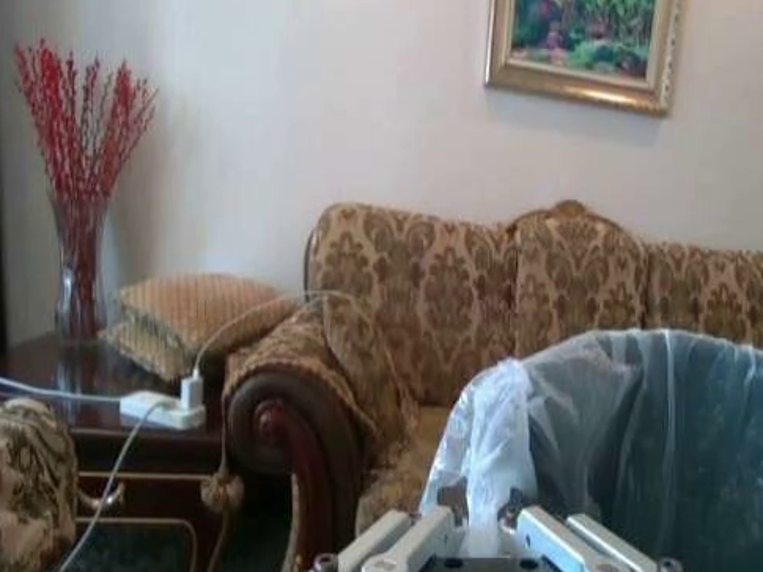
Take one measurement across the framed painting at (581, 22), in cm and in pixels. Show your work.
Physical size ≈ 77.5 cm
Endpoints: (491, 14), (675, 32)
Size in the image = sqrt((675 - 491)^2 + (32 - 14)^2) = 185 px
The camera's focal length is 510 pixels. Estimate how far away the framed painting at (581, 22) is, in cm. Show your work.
Depth = focal length * physical size / size in the image = 510 * 77.5 / 185 = 213.6 cm
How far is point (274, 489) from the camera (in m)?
1.219
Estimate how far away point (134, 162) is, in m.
1.876
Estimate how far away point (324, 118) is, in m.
1.957
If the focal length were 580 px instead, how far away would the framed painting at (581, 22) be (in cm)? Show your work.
Depth = focal length * physical size / size in the image = 580 * 77.5 / 185 = 243.0 cm
